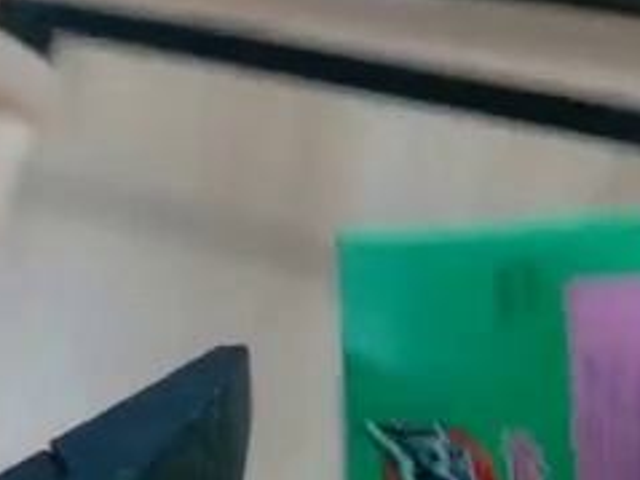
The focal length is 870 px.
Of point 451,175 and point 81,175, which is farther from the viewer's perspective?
point 81,175

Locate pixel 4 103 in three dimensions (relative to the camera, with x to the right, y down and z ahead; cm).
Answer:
(-16.0, -7.0, 44.9)

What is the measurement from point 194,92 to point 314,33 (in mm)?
165

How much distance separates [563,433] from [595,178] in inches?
5.40

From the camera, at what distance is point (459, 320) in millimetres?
111

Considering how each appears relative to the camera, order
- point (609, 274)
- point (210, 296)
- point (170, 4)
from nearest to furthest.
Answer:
1. point (609, 274)
2. point (210, 296)
3. point (170, 4)

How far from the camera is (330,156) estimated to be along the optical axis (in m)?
0.248

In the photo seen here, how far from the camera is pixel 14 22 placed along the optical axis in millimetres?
261

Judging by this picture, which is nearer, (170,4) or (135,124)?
(135,124)

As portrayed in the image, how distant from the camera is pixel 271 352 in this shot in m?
0.245

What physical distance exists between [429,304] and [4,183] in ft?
1.226

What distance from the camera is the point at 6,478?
68 mm

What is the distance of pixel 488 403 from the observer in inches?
4.27

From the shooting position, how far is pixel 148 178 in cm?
26.1

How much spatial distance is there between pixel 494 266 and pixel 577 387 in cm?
1.8

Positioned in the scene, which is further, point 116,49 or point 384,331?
point 116,49

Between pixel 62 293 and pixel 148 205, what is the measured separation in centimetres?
3.7

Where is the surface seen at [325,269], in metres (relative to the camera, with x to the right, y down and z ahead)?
(0.002, 0.008, 0.244)

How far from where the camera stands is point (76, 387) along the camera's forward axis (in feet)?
0.845

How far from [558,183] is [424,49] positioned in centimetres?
18.4

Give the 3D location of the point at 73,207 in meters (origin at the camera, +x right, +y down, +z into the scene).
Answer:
(-0.074, -0.010, 0.266)

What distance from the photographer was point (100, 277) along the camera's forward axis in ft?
0.856

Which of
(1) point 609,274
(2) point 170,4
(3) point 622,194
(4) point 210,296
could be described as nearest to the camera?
(1) point 609,274
